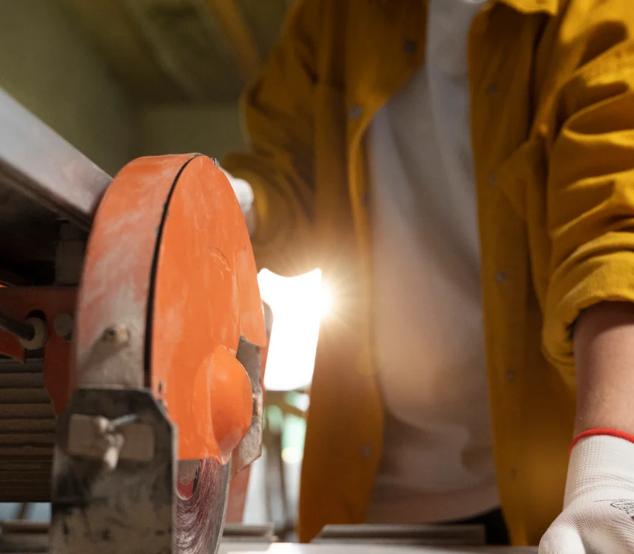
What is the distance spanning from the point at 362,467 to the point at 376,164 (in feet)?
1.73

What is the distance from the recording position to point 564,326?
86 centimetres

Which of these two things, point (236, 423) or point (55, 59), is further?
point (55, 59)

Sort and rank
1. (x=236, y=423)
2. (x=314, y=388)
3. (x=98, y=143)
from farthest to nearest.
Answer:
(x=98, y=143) → (x=314, y=388) → (x=236, y=423)

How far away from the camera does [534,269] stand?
1059mm

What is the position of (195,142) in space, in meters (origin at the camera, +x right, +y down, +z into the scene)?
(-0.84, -0.93, 5.02)

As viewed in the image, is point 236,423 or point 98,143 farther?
point 98,143

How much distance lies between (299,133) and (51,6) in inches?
124

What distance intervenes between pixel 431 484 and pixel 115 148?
3952 mm

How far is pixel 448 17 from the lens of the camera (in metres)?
1.19

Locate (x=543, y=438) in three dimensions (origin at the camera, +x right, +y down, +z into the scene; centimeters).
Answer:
(34, 24, 108)

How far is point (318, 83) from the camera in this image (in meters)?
1.34

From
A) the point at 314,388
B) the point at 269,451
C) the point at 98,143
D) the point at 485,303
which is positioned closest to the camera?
the point at 485,303

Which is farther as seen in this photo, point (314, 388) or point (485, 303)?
point (314, 388)

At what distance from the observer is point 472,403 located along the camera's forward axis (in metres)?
1.21

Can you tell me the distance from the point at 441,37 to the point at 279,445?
2871 mm

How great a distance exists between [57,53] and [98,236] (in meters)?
3.95

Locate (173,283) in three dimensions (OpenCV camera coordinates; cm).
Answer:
(-10, 0, 50)

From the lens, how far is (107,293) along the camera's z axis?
18.5 inches

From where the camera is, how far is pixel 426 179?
4.16ft

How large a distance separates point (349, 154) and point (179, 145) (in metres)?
3.95

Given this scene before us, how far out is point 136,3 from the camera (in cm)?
393

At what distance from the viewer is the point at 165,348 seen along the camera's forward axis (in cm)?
47
